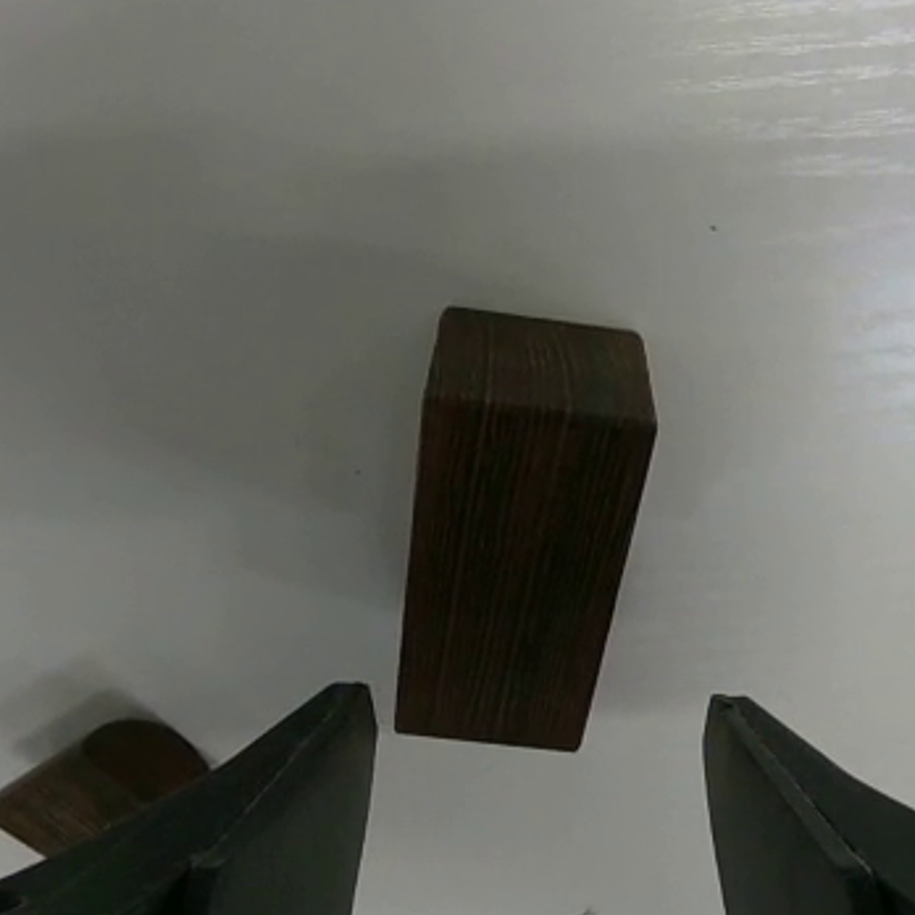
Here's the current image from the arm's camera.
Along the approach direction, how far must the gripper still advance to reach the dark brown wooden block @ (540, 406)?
about 0.017 m
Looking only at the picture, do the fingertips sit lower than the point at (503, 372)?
yep
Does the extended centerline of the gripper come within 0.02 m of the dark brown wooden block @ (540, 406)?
nope
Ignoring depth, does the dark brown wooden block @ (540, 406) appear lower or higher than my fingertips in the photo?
higher
